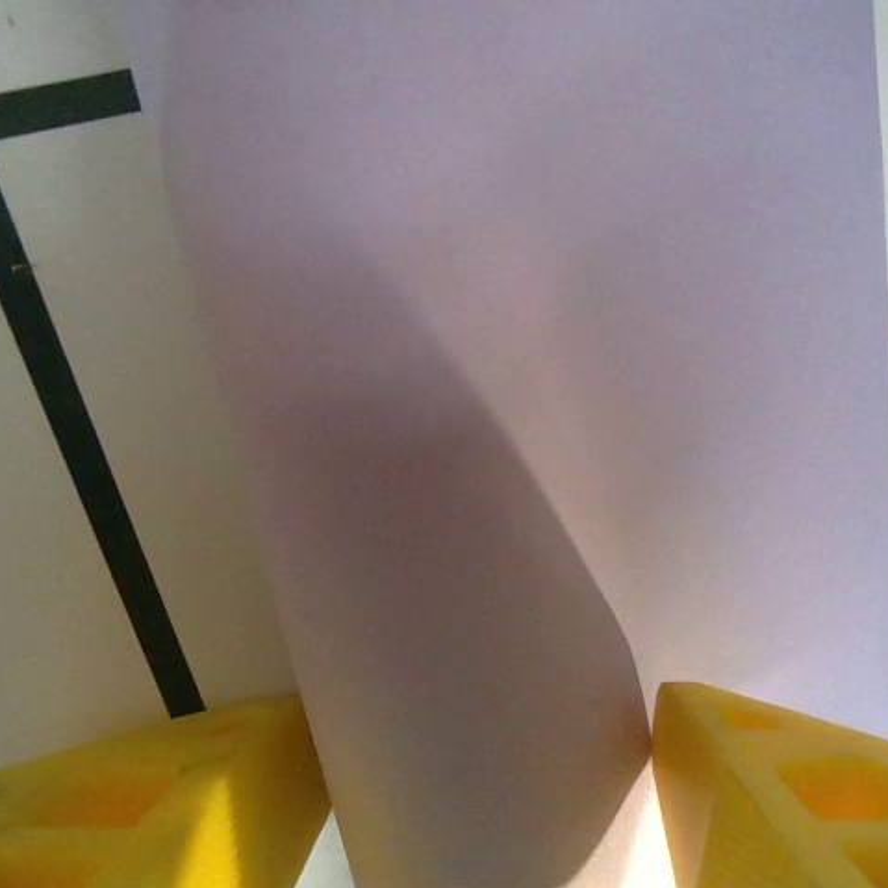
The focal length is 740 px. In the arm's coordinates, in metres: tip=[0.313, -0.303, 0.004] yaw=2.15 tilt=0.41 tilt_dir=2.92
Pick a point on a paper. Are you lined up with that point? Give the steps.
Paper: pixel (538, 269)
Where the gripper would land: (474, 716)
Gap right in the image ≈ 0.006 m
Gap up in the image ≈ 0.056 m
Image right, in the arm's axes = (cos(yaw), sin(yaw)) = (cos(2.15), sin(2.15)) = (-0.547, 0.837)
Image up, in the arm's axes = (-sin(yaw), cos(yaw)) = (-0.837, -0.547)
Move = gap right · image right + gap up · image up = 0.006 · (-0.547, 0.837) + 0.056 · (-0.837, -0.547) = (-0.050, -0.026) m
Goal = tip + move = (0.313, -0.303) + (-0.050, -0.026) = (0.263, -0.329) m
Length of the move = √((-0.050)² + (-0.026)²) = 0.056 m
Lined up (within 0.02 m)? 0.056 ≥ 0.02, so no
